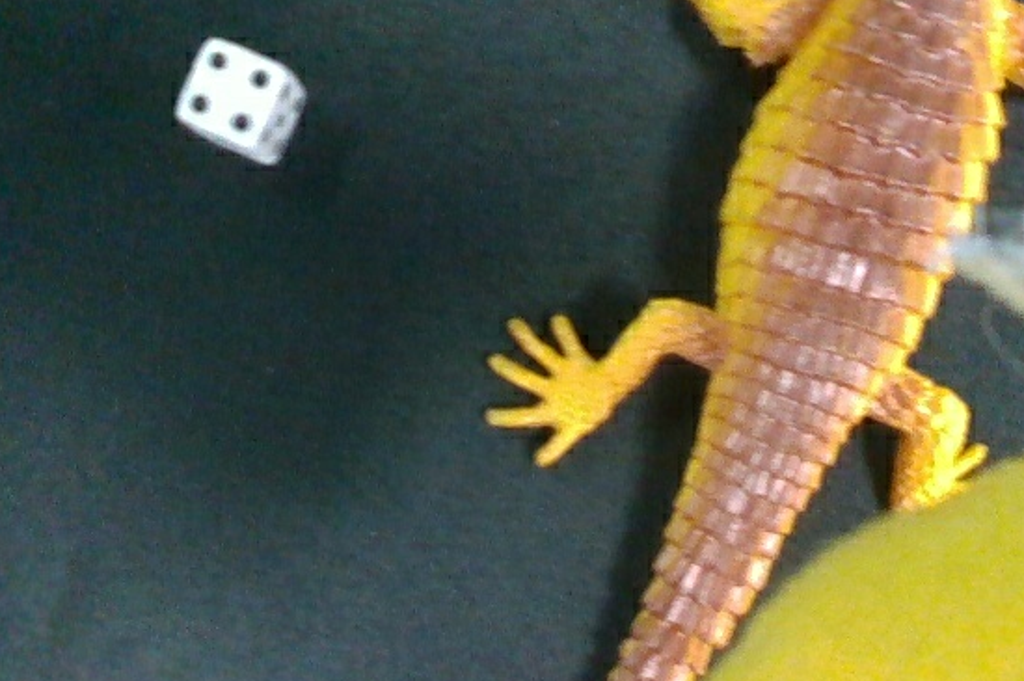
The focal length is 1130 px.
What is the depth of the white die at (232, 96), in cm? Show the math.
Real size ≈ 2.1 cm
Edges: (189, 76), (295, 125)
Size in pixels = √((295 - 189)² + (125 - 76)²) = 117 px
Depth = focal length × real size / size in pixels = 1130 × 2.1 / 117 = 20.3 cm
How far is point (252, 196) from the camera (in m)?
0.221
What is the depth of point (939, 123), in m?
0.185
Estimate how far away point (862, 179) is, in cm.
18.7
